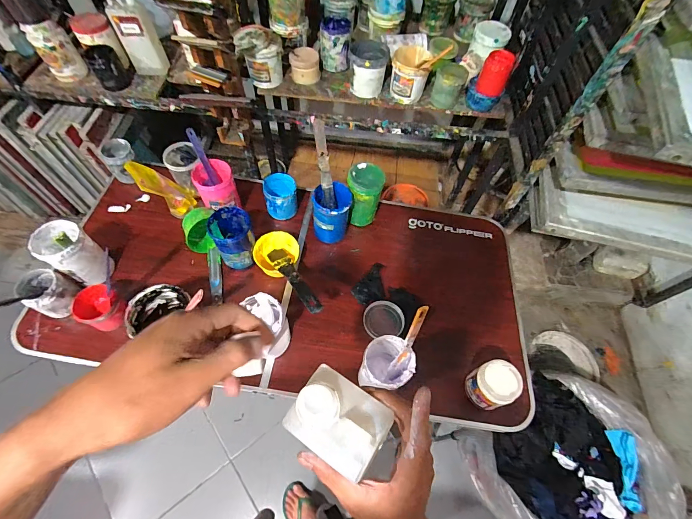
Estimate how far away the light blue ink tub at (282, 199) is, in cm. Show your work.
Endpoints: (279, 172), (279, 220)
True span ≈ 13.7 cm
Span in pixels = 220 - 172 = 48 px
Focal length ≈ 330 px
Depth = focal length × true span / span in pixels = 330 × 13.7 / 48 = 94.2 cm
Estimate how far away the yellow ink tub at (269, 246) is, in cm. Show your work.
Endpoints: (252, 253), (299, 253)
True span ≈ 12.3 cm
Span in pixels = 299 - 252 = 47 px
Depth = focal length × true span / span in pixels = 330 × 12.3 / 47 = 86.4 cm
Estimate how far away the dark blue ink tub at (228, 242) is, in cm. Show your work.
Endpoints: (231, 206), (231, 269)
True span ≈ 15.7 cm
Span in pixels = 269 - 206 = 63 px
Depth = focal length × true span / span in pixels = 330 × 15.7 / 63 = 82.2 cm
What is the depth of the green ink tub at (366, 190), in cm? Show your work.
Endpoints: (369, 162), (355, 226)
True span ≈ 18.2 cm
Span in pixels = √((369 - 355)² + (226 - 162)²) = 66 px
Depth = focal length × true span / span in pixels = 330 × 18.2 / 66 = 91.0 cm
